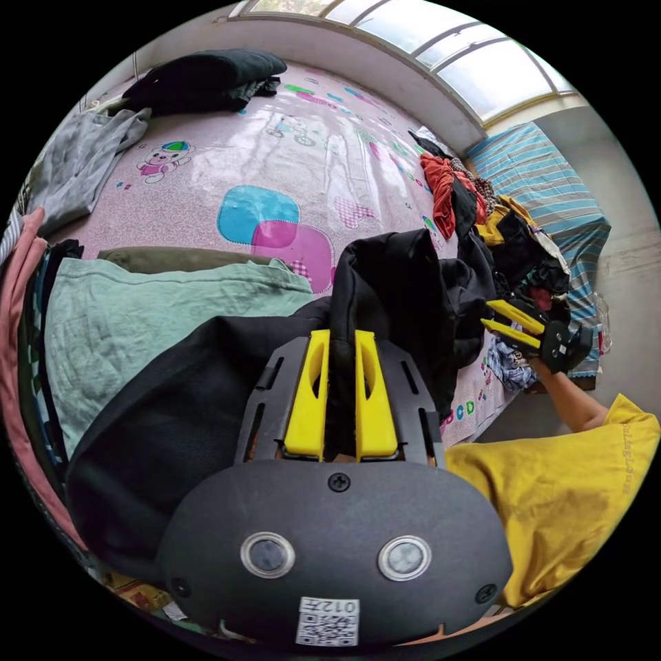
Q1. Which object, the spot at (281,403) or the spot at (476,277), has more distance to the camera?
A1. It would be the spot at (476,277).

Q2. Depth of the spot at (188,233) from the viewer?
A2. About 0.220 m.

Q3. Tell me the distance from the camera to the spot at (490,374).
A3. About 0.623 m.

Q4. Which one is farther, camera-wise: the spot at (177,416) or the spot at (286,246)?
A4. The spot at (286,246) is farther.

